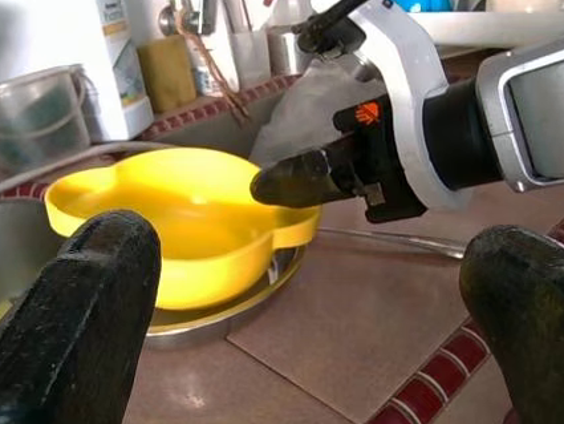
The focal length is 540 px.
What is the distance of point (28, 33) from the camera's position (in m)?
0.611

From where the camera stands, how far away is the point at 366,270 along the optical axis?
32.5 cm

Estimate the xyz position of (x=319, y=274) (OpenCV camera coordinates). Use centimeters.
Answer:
(2.3, 3.8, 32.9)

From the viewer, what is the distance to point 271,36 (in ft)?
2.640

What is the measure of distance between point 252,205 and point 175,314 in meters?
0.091

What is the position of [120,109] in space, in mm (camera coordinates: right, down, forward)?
(-185, -117, 605)

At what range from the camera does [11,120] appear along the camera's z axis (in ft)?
1.697

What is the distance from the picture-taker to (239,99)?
0.751m

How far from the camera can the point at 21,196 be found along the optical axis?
535mm

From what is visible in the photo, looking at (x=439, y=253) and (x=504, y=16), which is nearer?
(x=439, y=253)

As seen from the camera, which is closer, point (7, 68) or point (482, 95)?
point (482, 95)

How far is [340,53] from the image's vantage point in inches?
9.32

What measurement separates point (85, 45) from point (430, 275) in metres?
0.456

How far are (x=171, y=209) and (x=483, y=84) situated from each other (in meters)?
0.201

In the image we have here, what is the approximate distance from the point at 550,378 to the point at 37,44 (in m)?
0.671

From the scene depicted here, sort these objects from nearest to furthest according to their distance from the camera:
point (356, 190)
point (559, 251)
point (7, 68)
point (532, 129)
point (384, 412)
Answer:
1. point (559, 251)
2. point (532, 129)
3. point (384, 412)
4. point (356, 190)
5. point (7, 68)

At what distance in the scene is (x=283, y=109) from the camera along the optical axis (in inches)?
29.36

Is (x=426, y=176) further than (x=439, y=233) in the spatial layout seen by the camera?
No

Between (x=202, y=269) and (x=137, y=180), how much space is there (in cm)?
10.6

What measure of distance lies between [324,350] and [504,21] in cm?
54.1

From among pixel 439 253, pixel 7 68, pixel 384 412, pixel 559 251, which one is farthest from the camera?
pixel 7 68

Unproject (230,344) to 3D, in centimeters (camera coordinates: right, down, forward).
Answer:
(-2.7, 6.9, 28.1)

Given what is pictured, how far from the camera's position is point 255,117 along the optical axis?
764 millimetres
